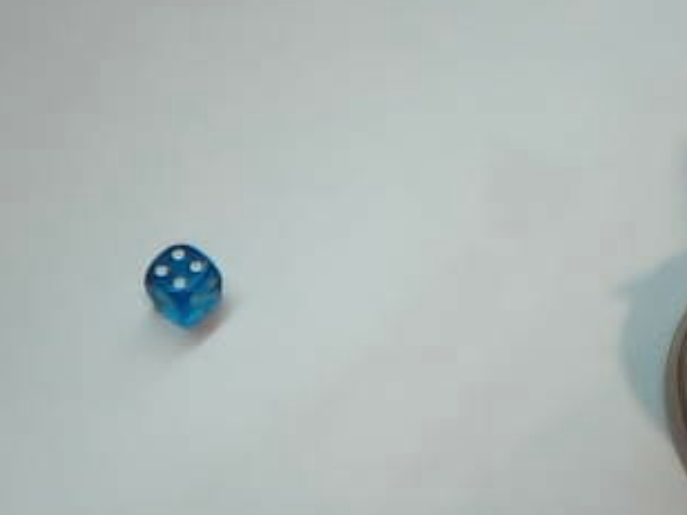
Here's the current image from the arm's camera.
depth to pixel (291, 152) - 23.3 cm
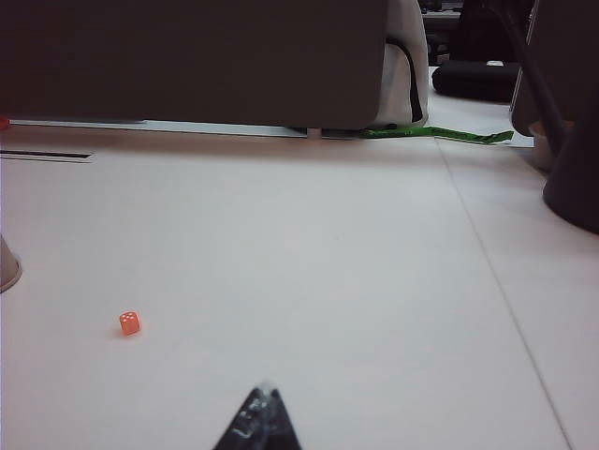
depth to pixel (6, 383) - 27.6 cm
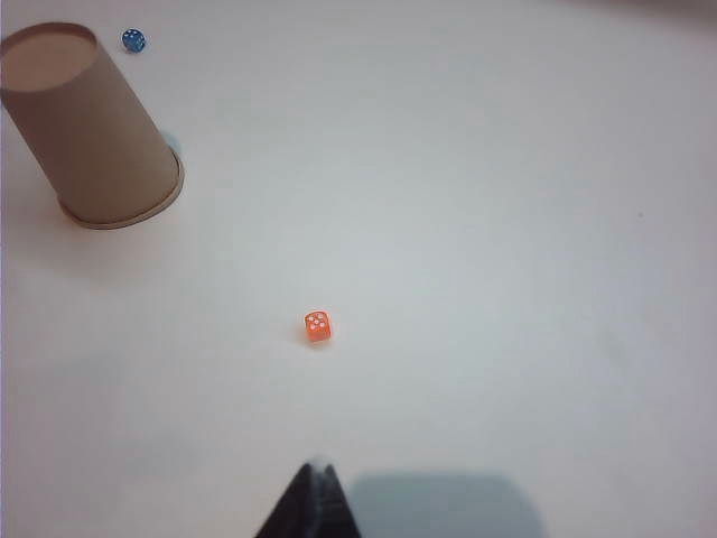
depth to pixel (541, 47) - 39.4 cm
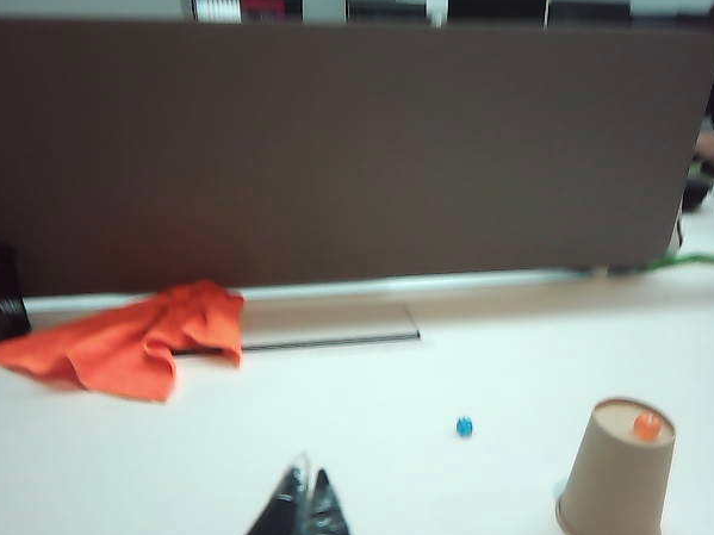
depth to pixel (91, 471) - 44.8 cm
